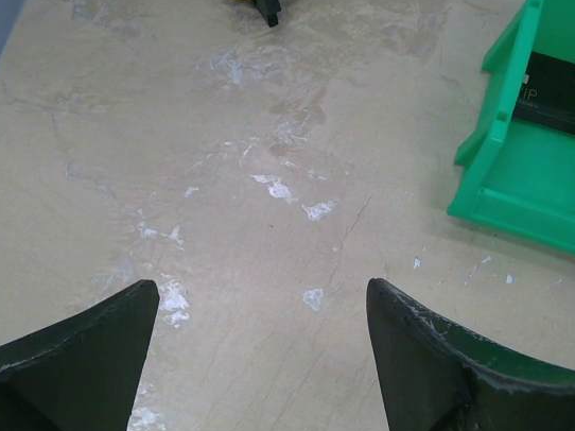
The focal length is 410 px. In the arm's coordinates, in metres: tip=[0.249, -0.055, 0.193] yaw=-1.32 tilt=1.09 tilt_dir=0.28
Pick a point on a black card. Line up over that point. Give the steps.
Black card: pixel (564, 96)
Where the gripper would land: (285, 309)
Offset right in the image ≈ 0.234 m
Offset up in the image ≈ 0.171 m
Image right, in the arm's axes = (cos(yaw), sin(yaw)) = (cos(-1.32), sin(-1.32)) = (0.248, -0.969)
Image up, in the arm's axes = (-sin(yaw), cos(yaw)) = (0.969, 0.248)
Move = offset right × image right + offset up × image up = 0.234 × (0.248, -0.969) + 0.171 × (0.969, 0.248) = (0.224, -0.184) m
Target = tip + move = (0.249, -0.055) + (0.224, -0.184) = (0.473, -0.239) m
Distance to move = √(0.224² + (-0.184)²) = 0.290 m
Already lined up (within 0.02 m)? 0.290 ≥ 0.02, so no
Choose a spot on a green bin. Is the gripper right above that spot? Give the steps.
Green bin: pixel (538, 183)
Where the gripper would land: (285, 309)
Offset right in the image ≈ 0.205 m
Offset up in the image ≈ 0.098 m
Image right, in the arm's axes = (cos(yaw), sin(yaw)) = (cos(-1.32), sin(-1.32)) = (0.248, -0.969)
Image up, in the arm's axes = (-sin(yaw), cos(yaw)) = (0.969, 0.248)
Move = offset right × image right + offset up × image up = 0.205 × (0.248, -0.969) + 0.098 × (0.969, 0.248) = (0.146, -0.174) m
Target = tip + move = (0.249, -0.055) + (0.146, -0.174) = (0.395, -0.229) m
Distance to move = √(0.146² + (-0.174)²) = 0.227 m
Lined up (within 0.02 m)? 0.227 ≥ 0.02, so no
